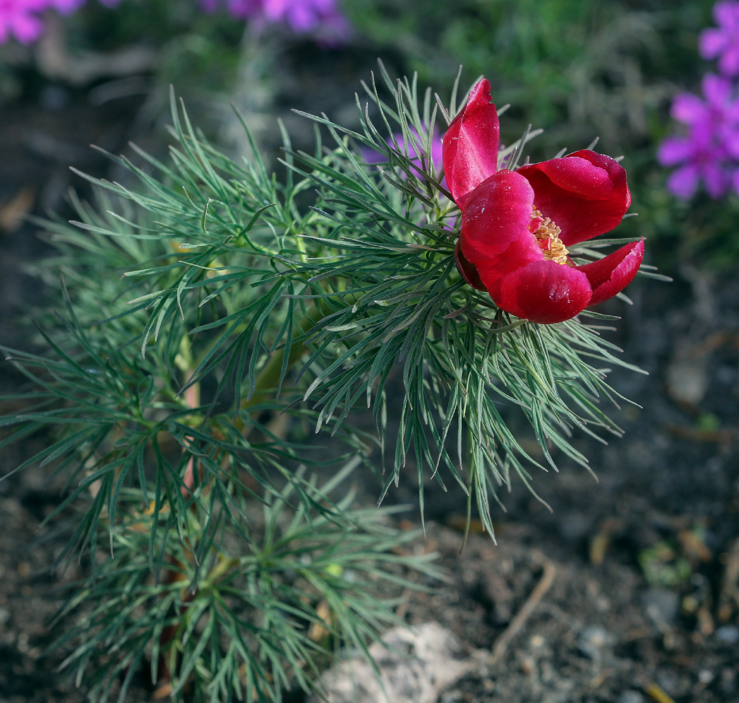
100 millimeters wide hole, the red peony flower at (x=533, y=219) pass or not
yes

Give the true size of the peony petal at (x=471, y=143) along its longest axis.
37 millimeters, roughly.

